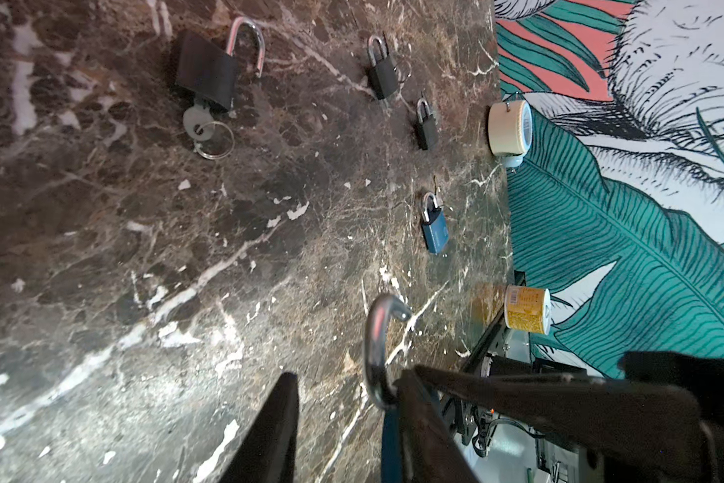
If y coordinates were measured upward from the bottom edge of the photo, which of the smaller black padlock at column 426, row 129 or the blue padlock at column 432, row 217 would have the larger y?
[A] the blue padlock
[B] the smaller black padlock
Answer: B
Reading the image line by line, starting at the top like a page of text, which of the blue padlock at column 432, row 217 or the smaller black padlock at column 426, row 129 comes earlier?
[A] the smaller black padlock
[B] the blue padlock
Answer: A
